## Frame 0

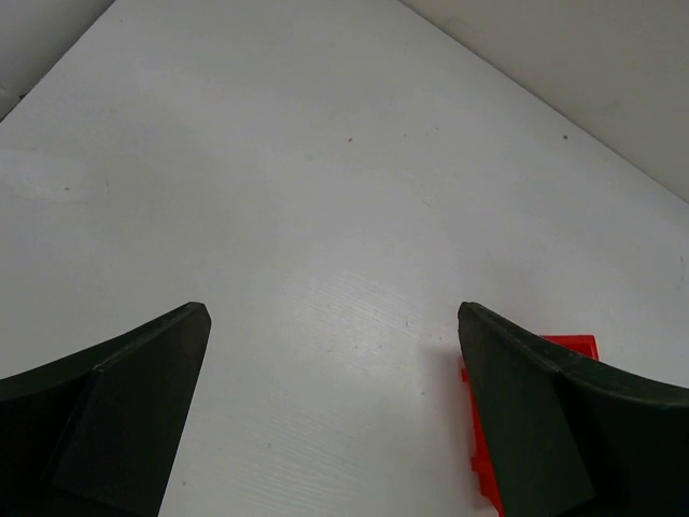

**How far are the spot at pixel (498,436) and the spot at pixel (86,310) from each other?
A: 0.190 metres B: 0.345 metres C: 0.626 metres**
B

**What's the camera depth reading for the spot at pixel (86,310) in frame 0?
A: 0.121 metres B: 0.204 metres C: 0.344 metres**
C

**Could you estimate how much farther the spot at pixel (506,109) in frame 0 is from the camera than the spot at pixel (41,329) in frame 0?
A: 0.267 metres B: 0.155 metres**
A

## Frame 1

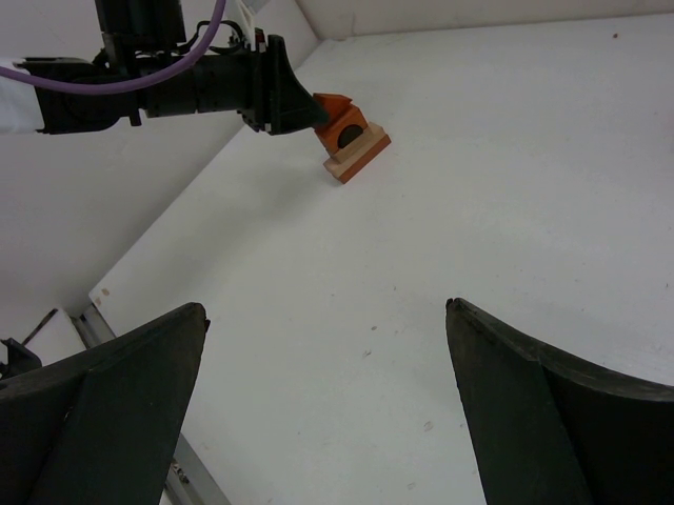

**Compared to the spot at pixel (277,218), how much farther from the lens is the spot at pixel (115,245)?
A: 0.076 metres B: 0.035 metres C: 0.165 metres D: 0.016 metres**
C

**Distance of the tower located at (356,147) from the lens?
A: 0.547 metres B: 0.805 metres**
A

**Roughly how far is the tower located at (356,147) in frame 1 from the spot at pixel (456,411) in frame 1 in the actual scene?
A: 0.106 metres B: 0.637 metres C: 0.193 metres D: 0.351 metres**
D

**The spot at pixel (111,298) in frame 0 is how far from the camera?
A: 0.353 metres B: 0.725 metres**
A

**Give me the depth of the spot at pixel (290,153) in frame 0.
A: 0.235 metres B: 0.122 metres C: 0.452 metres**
C

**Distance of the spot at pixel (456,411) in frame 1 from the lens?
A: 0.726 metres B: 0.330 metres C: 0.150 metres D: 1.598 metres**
B

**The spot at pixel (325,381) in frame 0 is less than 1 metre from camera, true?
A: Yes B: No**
A

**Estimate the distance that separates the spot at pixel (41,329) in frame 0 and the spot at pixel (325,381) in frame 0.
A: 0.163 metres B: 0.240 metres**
B

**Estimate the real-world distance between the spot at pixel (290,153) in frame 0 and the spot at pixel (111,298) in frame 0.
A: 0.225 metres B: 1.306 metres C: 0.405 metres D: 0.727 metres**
A

